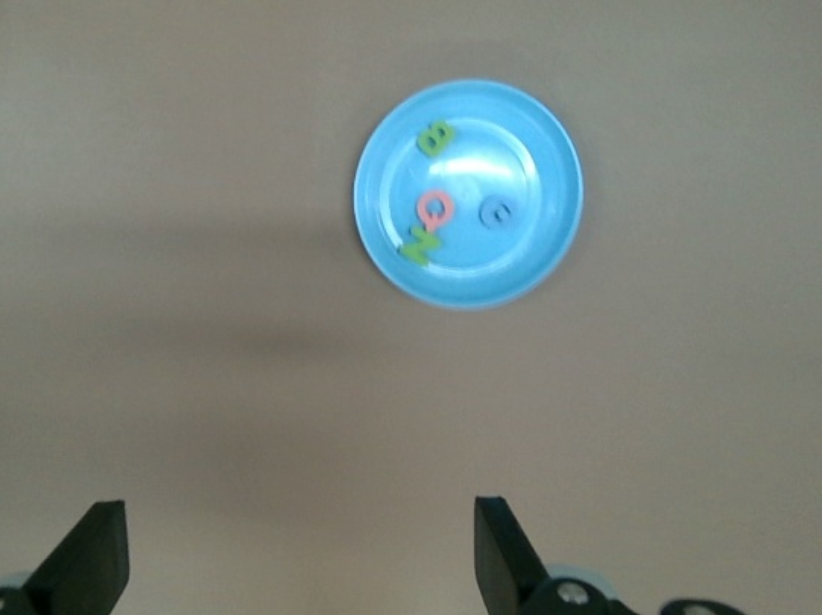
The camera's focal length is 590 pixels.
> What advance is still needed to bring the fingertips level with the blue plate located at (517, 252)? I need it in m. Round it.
~0.38 meters
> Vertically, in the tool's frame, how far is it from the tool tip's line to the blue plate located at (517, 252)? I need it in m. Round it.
up: 0.05 meters
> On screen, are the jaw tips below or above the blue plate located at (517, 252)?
below
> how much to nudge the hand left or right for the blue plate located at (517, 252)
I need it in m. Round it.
right: 0.18 meters
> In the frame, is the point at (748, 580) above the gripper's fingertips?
no
